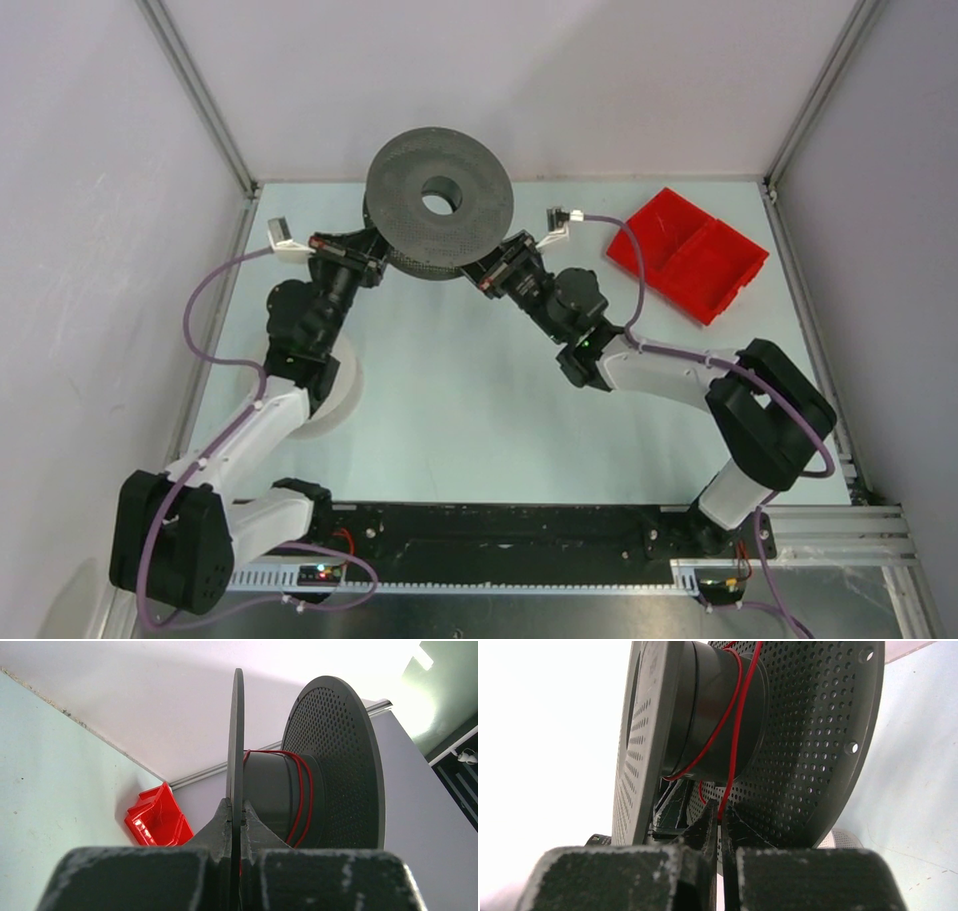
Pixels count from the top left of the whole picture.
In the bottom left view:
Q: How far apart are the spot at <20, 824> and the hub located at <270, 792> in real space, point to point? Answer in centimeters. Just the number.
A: 39
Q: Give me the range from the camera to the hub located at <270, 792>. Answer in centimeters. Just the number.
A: 16
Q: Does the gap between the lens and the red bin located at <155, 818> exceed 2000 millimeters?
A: no
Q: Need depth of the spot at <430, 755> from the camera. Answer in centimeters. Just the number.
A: 232
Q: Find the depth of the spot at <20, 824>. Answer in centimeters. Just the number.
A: 34
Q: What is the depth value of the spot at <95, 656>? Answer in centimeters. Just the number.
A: 46
